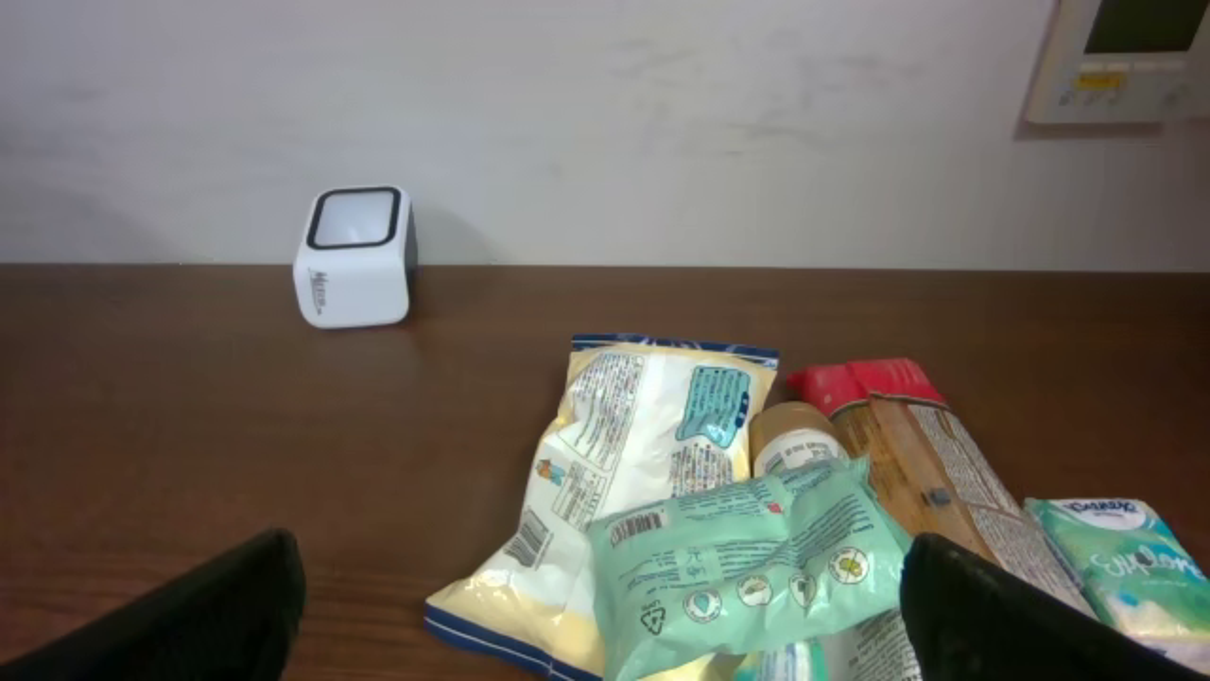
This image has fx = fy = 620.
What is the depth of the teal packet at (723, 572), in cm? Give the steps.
Physical size ≈ 11.6 cm
Opposite edges: (595, 605), (900, 528)
Size in pixels = √((900 − 595)² + (605 − 528)²) = 315 px
Depth = focal length × physical size ÷ size in pixels = 620 × 11.6 ÷ 315 = 22.8 cm
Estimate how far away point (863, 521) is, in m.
0.220
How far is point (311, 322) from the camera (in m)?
0.522
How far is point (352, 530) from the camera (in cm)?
32.6
